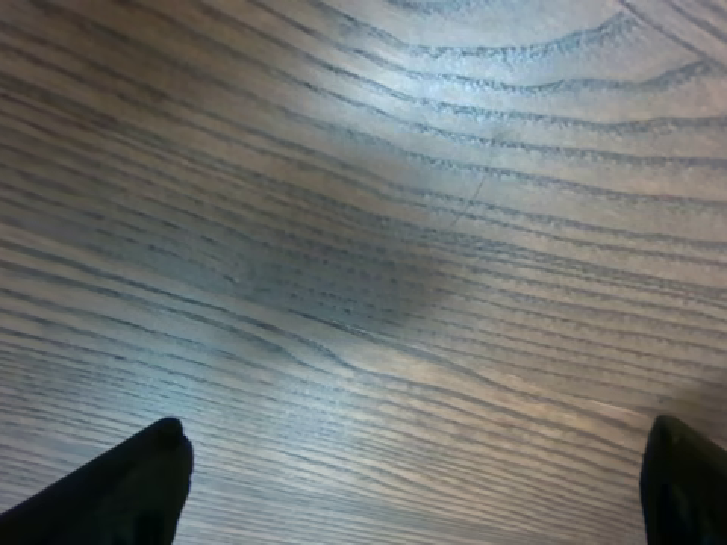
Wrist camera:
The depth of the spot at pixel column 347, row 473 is 19.1 centimetres.
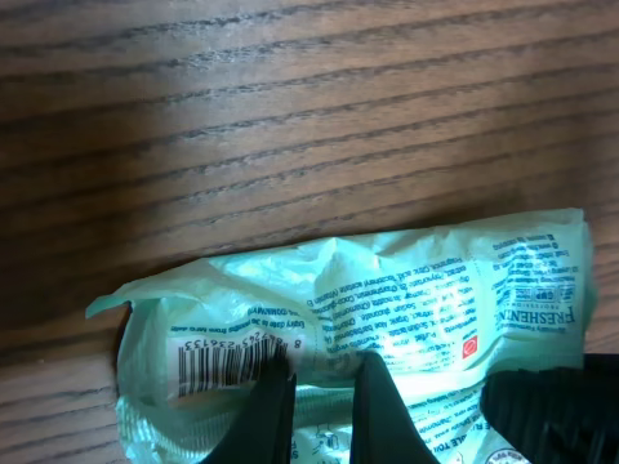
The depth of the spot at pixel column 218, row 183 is 9.5 centimetres.
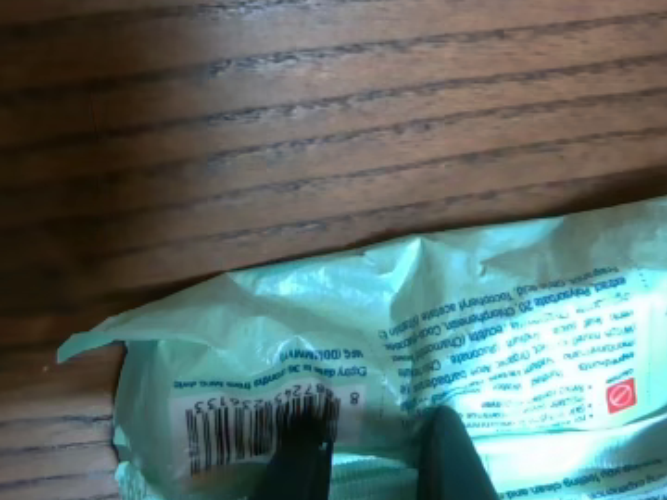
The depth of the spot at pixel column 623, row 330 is 9.5 centimetres.
